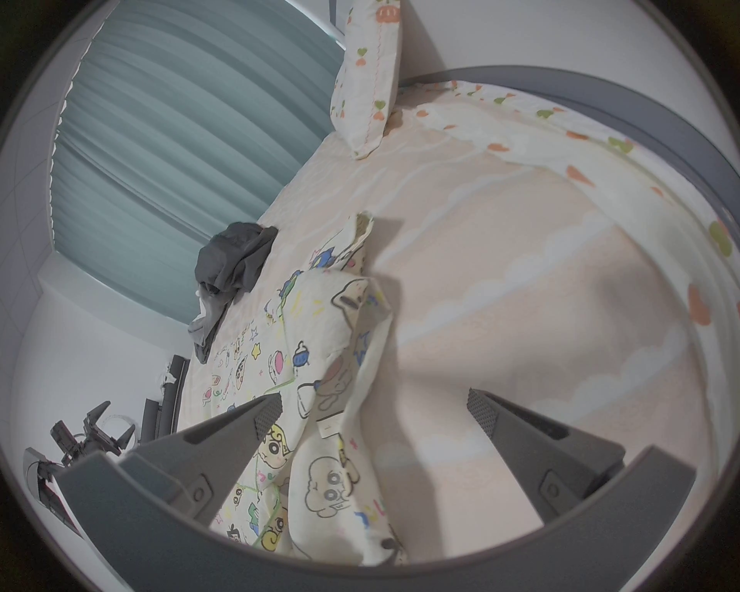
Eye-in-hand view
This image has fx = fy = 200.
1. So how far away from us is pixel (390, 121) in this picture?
34.8 centimeters
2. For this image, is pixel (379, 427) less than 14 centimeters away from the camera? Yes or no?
yes
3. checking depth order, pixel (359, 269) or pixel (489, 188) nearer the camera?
pixel (489, 188)
